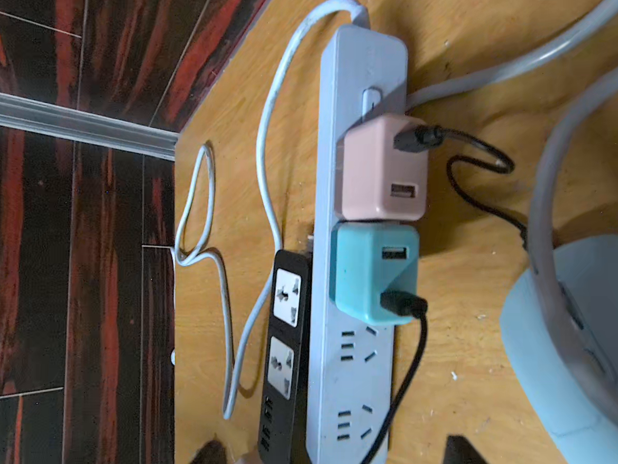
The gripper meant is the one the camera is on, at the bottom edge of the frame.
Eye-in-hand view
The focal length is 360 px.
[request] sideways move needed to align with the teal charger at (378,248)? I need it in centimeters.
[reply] 1.6 centimeters to the right.
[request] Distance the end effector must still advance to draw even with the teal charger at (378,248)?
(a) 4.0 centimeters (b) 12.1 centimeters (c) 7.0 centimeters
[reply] (c) 7.0 centimeters
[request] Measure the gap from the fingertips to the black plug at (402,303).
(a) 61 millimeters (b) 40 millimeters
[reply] (a) 61 millimeters
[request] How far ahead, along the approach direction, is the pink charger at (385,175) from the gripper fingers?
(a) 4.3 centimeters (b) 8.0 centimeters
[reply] (b) 8.0 centimeters
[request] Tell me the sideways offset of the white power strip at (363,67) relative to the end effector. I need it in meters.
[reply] 0.013 meters to the right.
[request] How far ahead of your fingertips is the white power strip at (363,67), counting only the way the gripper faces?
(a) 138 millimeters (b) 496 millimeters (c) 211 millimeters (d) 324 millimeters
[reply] (a) 138 millimeters
